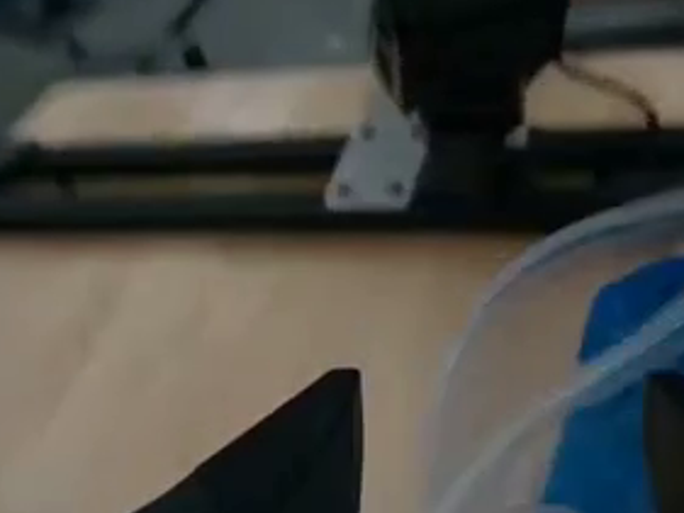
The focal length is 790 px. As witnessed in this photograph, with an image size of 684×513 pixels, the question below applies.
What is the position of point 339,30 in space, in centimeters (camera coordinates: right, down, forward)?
(0.0, -65.7, 232.0)

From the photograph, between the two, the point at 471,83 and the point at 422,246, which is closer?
the point at 471,83

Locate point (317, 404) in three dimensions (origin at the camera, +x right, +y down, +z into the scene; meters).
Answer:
(-0.003, 0.018, 0.094)

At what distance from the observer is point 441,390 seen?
35.4cm

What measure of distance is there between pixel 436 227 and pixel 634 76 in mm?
175

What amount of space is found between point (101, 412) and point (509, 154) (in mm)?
244

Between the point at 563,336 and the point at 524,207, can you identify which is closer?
the point at 563,336

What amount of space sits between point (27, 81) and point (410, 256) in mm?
2347

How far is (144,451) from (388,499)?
0.401 feet

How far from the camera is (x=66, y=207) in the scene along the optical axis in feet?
1.685

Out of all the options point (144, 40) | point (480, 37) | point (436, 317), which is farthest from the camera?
point (144, 40)

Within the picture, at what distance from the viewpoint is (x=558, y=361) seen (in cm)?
34.9

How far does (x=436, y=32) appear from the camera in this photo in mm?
344

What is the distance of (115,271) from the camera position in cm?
48.1

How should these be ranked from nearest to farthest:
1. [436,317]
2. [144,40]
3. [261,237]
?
[436,317] → [261,237] → [144,40]

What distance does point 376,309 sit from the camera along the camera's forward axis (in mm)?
404

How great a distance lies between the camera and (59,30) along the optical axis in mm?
1885

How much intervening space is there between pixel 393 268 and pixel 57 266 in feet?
0.699

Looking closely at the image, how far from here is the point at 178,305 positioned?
44.5cm

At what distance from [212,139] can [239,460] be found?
18.18 inches

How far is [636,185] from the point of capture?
1.286ft

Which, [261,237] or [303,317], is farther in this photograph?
[261,237]

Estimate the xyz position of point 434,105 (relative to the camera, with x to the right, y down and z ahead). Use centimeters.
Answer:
(4.6, -7.3, 38.1)
